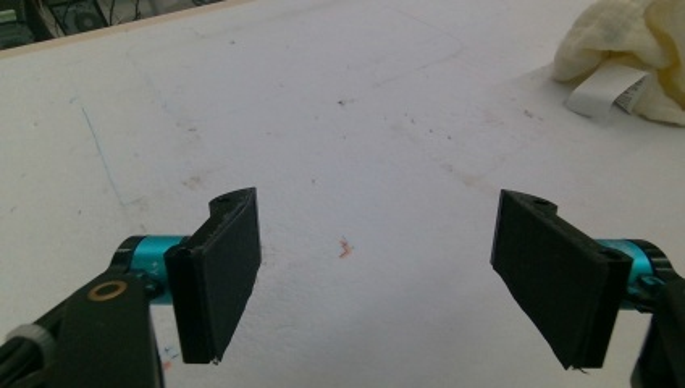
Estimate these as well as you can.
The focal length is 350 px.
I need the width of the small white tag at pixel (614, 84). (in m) 0.042 meters.
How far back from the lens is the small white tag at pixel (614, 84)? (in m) 0.268 meters.
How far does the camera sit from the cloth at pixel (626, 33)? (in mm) 263 millimeters.
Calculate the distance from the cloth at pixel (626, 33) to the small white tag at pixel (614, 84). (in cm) 3.8 centimeters.
